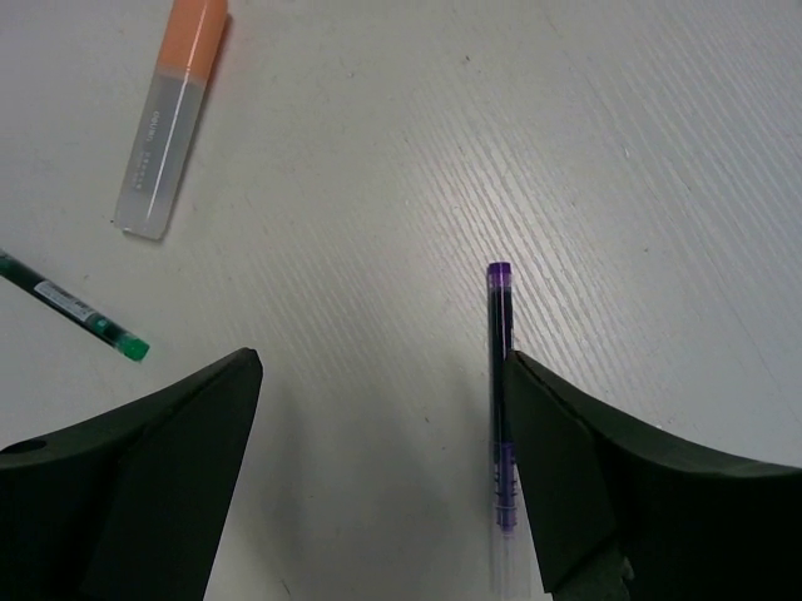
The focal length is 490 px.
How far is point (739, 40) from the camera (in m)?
0.213
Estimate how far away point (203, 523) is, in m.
0.109
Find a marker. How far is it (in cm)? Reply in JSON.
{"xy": [196, 24], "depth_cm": 21.9}
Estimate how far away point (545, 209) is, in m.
0.216
